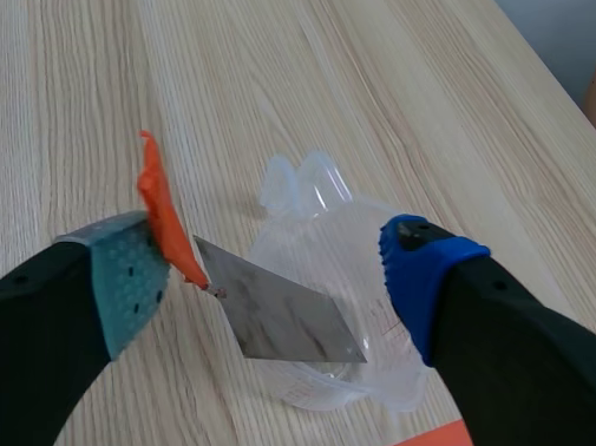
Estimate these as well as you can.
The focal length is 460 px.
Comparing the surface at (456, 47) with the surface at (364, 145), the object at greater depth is the surface at (456, 47).
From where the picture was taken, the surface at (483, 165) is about 38.2 cm away.
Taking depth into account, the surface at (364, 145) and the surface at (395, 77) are 9.6 cm apart.
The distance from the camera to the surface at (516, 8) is 69.0 cm.
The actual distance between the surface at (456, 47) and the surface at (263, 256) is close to 31.9 cm.
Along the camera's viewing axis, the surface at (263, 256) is 29.3 cm out.
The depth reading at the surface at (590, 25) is 67.2 cm.
